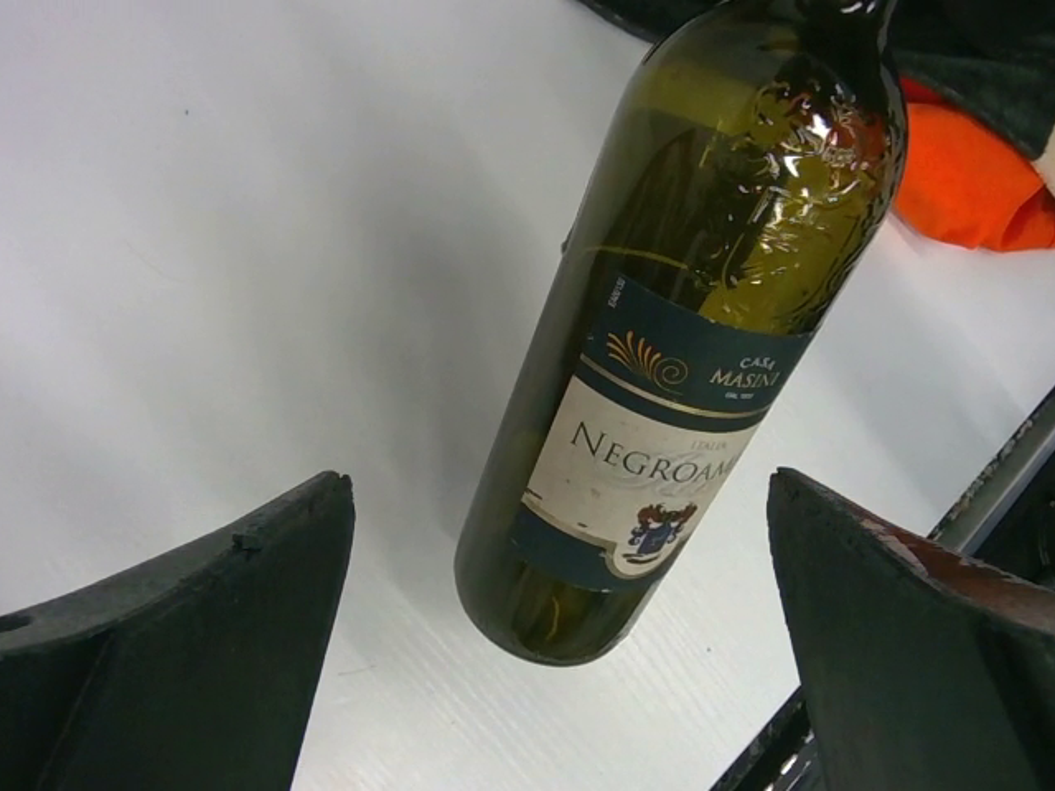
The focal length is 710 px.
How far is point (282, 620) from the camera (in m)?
0.112
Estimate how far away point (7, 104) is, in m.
0.274
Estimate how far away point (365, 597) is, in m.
0.296
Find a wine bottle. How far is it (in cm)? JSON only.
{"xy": [752, 157], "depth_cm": 16.3}
